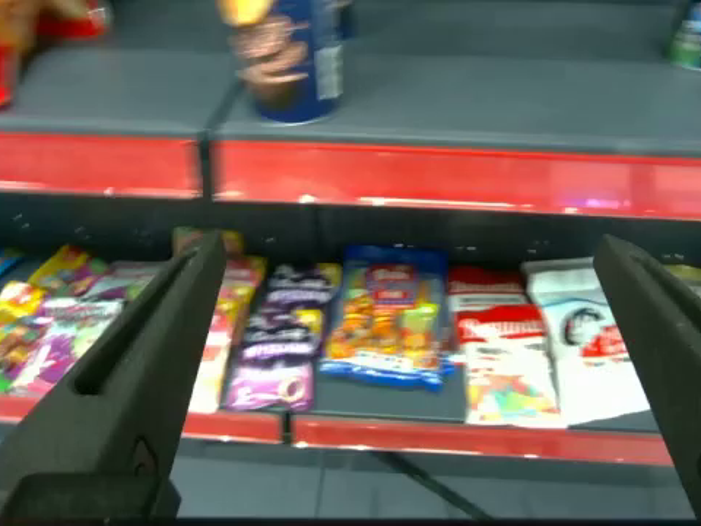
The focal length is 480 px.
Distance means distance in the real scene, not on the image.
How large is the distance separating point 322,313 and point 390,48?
389 mm

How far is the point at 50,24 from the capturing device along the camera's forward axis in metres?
0.47

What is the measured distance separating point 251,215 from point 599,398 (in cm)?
56.9

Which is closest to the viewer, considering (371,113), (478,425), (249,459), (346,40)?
(371,113)

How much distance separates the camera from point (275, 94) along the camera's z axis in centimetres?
32.4

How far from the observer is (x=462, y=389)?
622 mm

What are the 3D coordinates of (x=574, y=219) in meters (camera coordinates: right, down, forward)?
(0.339, -0.065, 0.705)

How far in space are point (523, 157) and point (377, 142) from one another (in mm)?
96

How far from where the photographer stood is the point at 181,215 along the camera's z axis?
795 millimetres

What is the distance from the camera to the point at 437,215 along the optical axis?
0.73m

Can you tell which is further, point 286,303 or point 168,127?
point 286,303

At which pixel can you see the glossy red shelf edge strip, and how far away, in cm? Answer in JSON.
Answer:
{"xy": [612, 197], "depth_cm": 30.9}

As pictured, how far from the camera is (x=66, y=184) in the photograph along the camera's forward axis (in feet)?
1.18

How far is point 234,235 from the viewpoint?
31.80 inches

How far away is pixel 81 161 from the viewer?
35.6cm

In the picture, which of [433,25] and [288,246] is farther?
[288,246]

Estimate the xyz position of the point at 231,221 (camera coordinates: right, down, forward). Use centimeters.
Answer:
(-19.1, -6.6, 79.0)

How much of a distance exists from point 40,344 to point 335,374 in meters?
0.45
